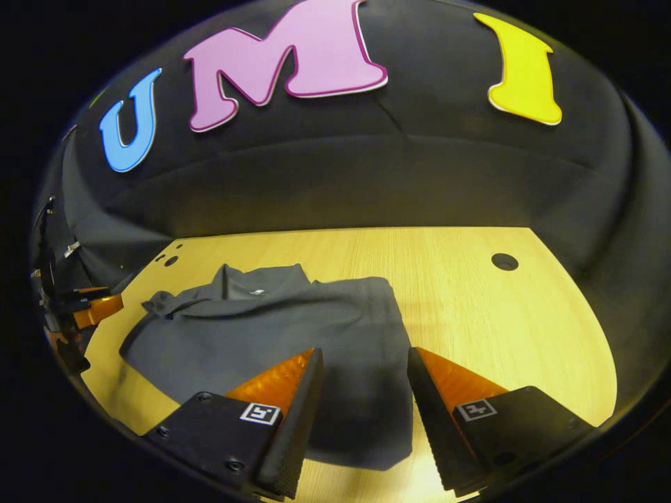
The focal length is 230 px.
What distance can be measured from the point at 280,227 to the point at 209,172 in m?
0.228

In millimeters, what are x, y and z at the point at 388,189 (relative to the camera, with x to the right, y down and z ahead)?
(95, -130, 390)

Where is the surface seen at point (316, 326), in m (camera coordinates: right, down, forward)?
(-0.027, 0.111, 0.279)

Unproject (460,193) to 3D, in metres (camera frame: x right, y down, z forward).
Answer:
(0.232, -0.128, 0.362)

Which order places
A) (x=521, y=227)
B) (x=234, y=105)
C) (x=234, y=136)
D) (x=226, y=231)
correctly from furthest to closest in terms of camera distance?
(x=226, y=231) > (x=521, y=227) > (x=234, y=136) > (x=234, y=105)

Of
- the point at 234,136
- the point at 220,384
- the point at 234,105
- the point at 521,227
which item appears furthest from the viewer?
the point at 521,227

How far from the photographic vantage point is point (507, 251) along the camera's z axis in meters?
0.336

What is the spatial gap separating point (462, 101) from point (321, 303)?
0.408m

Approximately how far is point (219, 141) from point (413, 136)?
0.344m

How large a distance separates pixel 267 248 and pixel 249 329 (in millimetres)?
244

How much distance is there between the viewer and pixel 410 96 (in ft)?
0.781

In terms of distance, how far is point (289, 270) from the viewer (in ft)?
1.309

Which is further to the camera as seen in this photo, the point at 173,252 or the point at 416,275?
the point at 173,252

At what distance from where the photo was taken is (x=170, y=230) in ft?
1.948

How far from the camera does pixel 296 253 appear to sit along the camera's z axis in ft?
1.491

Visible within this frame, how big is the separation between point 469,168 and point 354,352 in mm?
375

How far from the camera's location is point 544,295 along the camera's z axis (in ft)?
0.743

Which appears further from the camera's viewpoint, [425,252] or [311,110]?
[425,252]

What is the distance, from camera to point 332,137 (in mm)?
320

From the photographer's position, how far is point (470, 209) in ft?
1.270

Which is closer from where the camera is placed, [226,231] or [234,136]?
[234,136]

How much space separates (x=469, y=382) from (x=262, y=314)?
0.959 ft

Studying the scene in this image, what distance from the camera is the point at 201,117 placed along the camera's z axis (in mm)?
282
